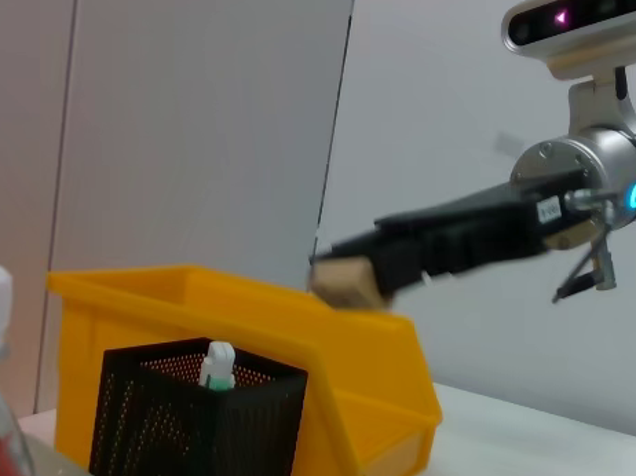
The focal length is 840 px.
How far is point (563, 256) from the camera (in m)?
0.87
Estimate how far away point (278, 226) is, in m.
0.87
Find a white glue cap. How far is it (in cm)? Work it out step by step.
Location: (216, 366)
Edge pixels: (216, 341), (216, 390)
Size in the image = 390 - 341 = 49 px
Real size ~ 2.3 cm
Depth = focal length * real size / size in the image = 840 * 2.3 / 49 = 39.4 cm
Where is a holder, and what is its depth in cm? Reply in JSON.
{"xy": [193, 472], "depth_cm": 37.5}
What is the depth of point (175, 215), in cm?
70.6
